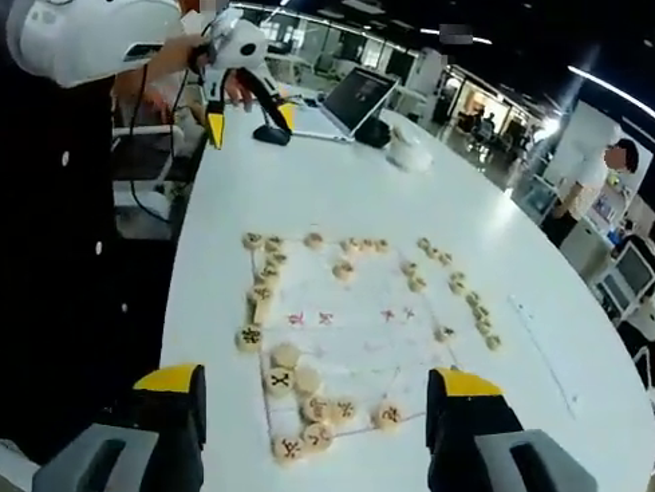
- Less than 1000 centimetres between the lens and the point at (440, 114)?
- yes
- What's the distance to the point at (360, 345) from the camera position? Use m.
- Somewhere near 0.315 metres.
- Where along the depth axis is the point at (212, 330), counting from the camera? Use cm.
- Its depth is about 27.2 centimetres.
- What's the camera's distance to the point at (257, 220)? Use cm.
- The camera is 43.0 centimetres from the point at (257, 220).
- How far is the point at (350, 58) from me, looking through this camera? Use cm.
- Around 530.9 centimetres.
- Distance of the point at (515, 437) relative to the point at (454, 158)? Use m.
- Around 1.377 metres, point to point.
